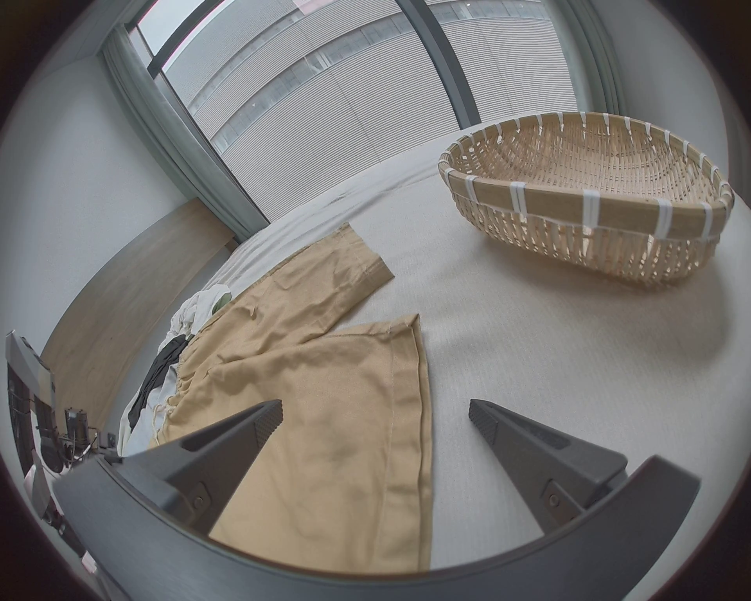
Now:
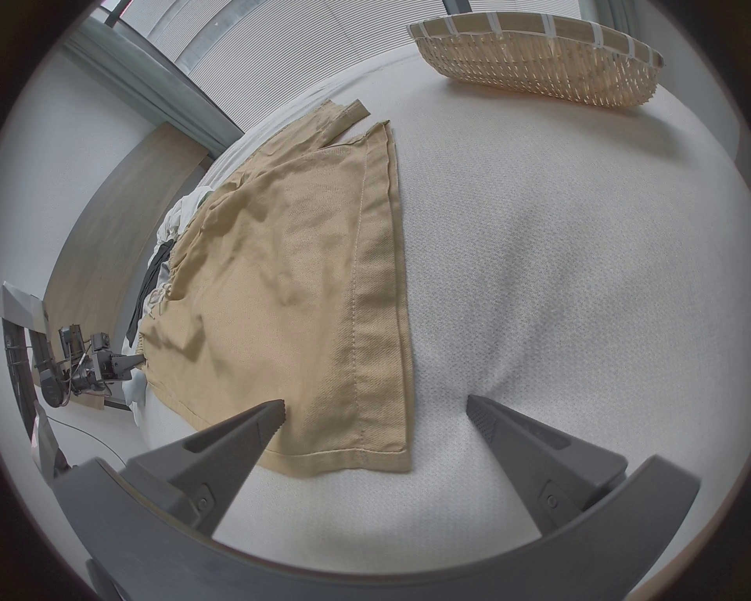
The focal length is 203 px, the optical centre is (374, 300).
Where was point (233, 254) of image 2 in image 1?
hidden
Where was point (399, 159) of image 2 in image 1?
[434, 405]
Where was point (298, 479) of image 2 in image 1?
out of view
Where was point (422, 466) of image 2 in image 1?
moved
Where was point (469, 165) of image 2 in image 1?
hidden
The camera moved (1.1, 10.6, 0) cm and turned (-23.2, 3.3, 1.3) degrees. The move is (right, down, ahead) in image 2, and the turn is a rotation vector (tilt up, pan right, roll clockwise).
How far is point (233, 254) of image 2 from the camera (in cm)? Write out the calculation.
Match in image 1: hidden, so can't triangulate
Estimated depth ≈ 18.5 cm
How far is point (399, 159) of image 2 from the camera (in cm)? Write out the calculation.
Match in image 1: (434, 405)
Lens distortion: too large to triangulate
Estimated depth ≈ 11.9 cm
